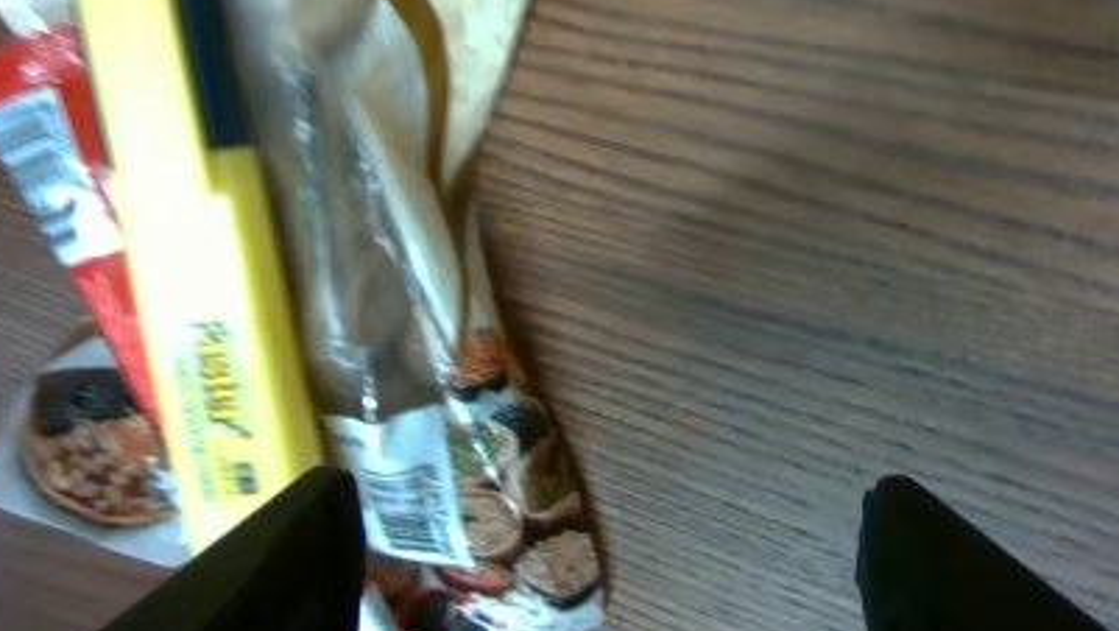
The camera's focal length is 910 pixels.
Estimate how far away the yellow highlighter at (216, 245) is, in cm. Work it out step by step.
Real span ≈ 2.4 cm
Edge pixels: (130, 264), (272, 234)
Span in pixels = √((272 − 130)² + (264 − 234)²) = 145 px
Depth = focal length × real span ÷ span in pixels = 910 × 2.4 ÷ 145 = 15.1 cm
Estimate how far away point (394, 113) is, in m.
0.172
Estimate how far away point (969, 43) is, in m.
0.147
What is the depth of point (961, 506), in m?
0.162
